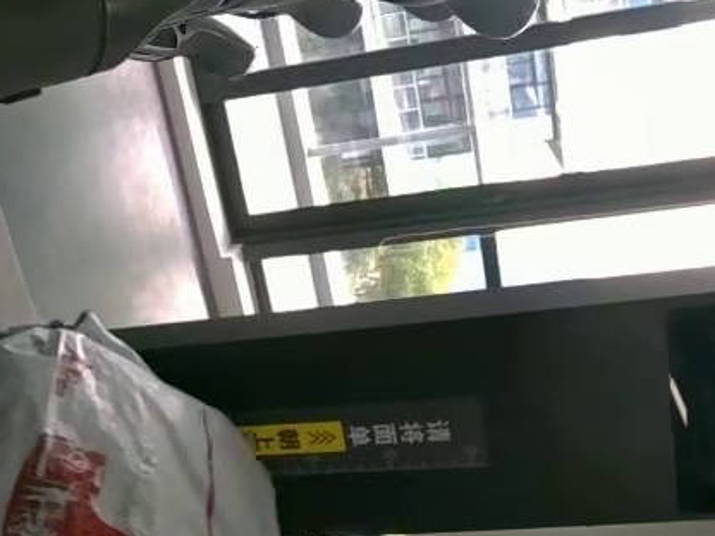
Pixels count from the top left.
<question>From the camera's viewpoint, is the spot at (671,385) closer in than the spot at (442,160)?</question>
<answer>Yes.</answer>
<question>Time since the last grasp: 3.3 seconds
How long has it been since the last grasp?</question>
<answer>It has been 3.3 seconds since the last grasp.</answer>
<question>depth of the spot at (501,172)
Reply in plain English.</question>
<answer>The spot at (501,172) has a depth from the camera of 2.589 m.</answer>
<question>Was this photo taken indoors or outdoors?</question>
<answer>Indoors</answer>
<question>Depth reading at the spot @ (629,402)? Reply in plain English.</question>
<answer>The camera is separated from the spot @ (629,402) by 0.406 m.</answer>
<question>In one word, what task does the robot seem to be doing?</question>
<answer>Sorting</answer>
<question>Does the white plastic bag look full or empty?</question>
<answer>Full</answer>
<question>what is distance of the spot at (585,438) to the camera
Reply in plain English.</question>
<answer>The distance from the camera to the spot at (585,438) is 0.419 m.</answer>
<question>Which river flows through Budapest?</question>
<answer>The Danube</answer>
